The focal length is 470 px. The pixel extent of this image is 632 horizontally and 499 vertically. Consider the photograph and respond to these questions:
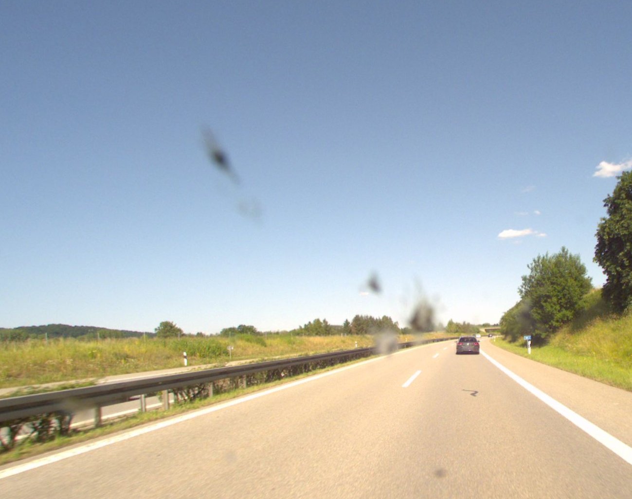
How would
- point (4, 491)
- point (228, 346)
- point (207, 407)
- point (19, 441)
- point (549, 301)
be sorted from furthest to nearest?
1. point (228, 346)
2. point (549, 301)
3. point (207, 407)
4. point (19, 441)
5. point (4, 491)

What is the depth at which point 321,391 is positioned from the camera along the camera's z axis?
507 inches

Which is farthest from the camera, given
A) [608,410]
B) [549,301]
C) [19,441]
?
[549,301]

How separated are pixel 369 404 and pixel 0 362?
27.2 meters

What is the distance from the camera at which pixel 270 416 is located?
9.19 meters

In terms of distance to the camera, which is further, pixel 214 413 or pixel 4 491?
pixel 214 413

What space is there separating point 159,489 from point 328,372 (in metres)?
14.9

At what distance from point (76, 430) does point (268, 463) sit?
534 centimetres

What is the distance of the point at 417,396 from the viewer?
10862 millimetres

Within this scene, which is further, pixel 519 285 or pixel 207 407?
pixel 519 285

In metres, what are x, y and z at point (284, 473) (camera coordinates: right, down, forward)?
(-0.34, 2.41, 5.12)

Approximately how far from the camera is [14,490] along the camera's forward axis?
546cm

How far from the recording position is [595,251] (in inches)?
1133

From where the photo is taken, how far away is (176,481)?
5209 mm

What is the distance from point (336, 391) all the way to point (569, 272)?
37.0 metres

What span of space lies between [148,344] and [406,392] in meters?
38.5

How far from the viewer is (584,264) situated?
136ft

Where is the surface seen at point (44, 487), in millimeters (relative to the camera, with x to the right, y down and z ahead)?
(-2705, 2454, 5433)

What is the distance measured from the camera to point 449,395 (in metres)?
10.7

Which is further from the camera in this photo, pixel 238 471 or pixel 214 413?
pixel 214 413

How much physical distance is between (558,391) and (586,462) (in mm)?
6670

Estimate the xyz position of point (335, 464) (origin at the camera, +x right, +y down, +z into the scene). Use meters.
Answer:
(0.21, 2.49, 5.40)

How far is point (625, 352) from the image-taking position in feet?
64.3
